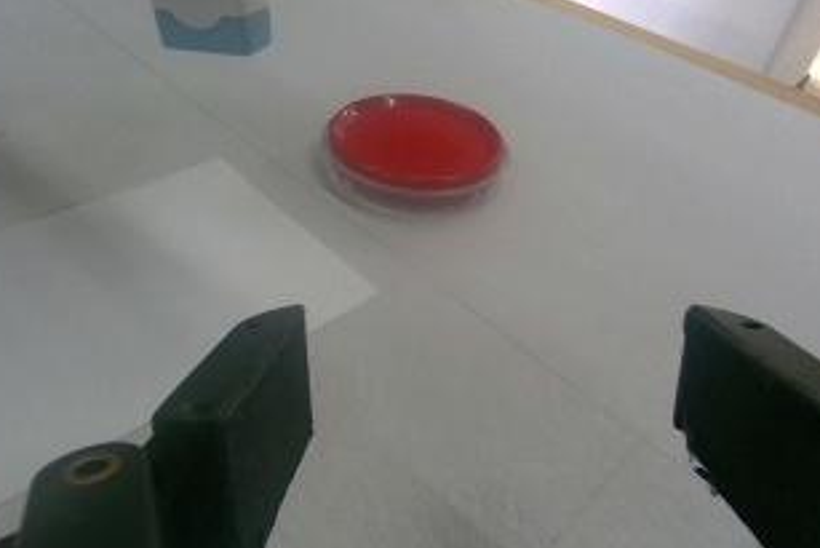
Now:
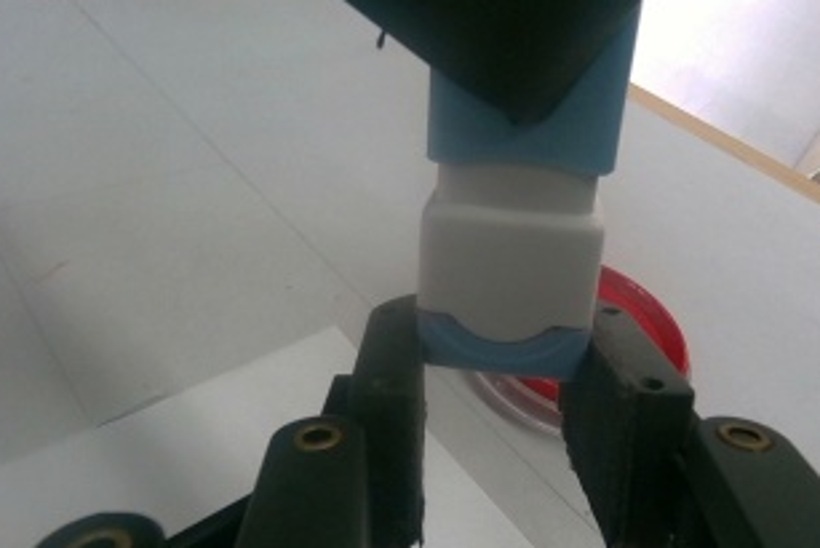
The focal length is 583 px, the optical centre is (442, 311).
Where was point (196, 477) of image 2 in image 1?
[105, 244]
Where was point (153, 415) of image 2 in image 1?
[75, 213]
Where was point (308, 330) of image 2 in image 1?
[199, 161]
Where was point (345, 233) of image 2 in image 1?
[237, 102]
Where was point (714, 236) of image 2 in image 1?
[573, 87]
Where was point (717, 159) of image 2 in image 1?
[594, 33]
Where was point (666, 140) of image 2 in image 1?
[548, 22]
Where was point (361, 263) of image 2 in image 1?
[248, 119]
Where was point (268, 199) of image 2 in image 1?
[174, 83]
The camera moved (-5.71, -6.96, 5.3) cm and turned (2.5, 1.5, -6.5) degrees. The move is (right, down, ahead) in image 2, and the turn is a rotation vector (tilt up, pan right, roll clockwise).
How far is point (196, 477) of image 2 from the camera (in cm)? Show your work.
Same point in image 1: (105, 244)
Lens distortion: small
Corrected for the turn = (105, 244) rotated by (-2.5, -1.5, 6.5) degrees = (95, 230)
Shift in y = 230 - 477 = -247 px
Pixels from centre = 230 - 311 = -81 px
Depth = (focal length * move down - pixels from centre * move ahead) / shift = (583 * (-6.96) - (-81) * 5.3) / (-247) = (-4057.68 - (-429.3)) / (-247) = -3628.38 / (-247) = 14.7 cm
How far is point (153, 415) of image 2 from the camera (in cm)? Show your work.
Same point in image 1: (75, 213)
Lens distortion: small
Corrected for the turn = (75, 213) rotated by (-2.5, -1.5, 6.5) degrees = (69, 195)
Shift in y = 195 - 415 = -220 px
Pixels from centre = 195 - 311 = -116 px
Depth = (focal length * move down - pixels from centre * move ahead) / shift = (583 * (-6.96) - (-116) * 5.3) / (-220) = (-4057.68 - (-614.8)) / (-220) = -3442.88 / (-220) = 15.6 cm
